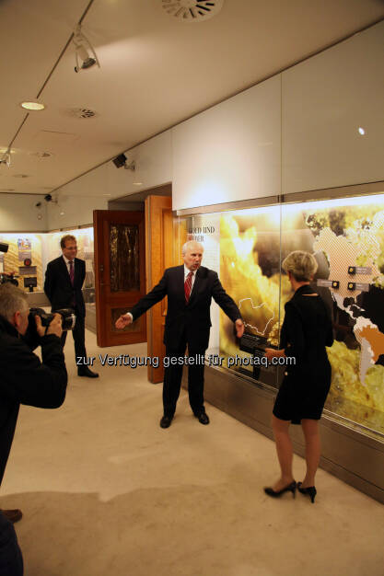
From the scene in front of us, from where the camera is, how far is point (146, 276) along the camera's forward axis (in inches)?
186

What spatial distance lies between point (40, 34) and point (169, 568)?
10.5ft

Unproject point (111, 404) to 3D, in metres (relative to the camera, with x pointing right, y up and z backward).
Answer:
(-0.84, -1.22, -4.23)

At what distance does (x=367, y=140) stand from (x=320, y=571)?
2431 millimetres

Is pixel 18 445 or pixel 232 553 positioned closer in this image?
pixel 232 553

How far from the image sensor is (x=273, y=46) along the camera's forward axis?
106 inches

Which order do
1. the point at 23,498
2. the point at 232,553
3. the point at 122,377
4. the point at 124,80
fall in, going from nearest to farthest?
1. the point at 232,553
2. the point at 23,498
3. the point at 124,80
4. the point at 122,377

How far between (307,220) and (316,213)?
0.31ft

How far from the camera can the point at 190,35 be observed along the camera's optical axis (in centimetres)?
254

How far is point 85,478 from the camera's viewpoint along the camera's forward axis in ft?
9.39

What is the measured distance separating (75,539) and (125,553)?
32cm

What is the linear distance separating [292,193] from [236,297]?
1263 mm

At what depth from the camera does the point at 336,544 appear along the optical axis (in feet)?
7.28

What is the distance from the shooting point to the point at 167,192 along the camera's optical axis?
5711 mm

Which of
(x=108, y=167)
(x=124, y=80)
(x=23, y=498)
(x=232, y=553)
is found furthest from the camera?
(x=108, y=167)

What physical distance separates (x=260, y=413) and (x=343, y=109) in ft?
8.10

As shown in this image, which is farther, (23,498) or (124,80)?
(124,80)

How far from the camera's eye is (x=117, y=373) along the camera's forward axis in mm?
5266

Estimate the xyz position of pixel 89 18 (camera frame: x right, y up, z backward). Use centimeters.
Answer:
(-60, 158, -236)

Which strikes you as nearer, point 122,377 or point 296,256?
point 296,256

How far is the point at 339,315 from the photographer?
2.90 m

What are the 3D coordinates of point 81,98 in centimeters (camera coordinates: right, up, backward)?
(-101, 173, -369)

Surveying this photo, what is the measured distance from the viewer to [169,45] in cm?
268
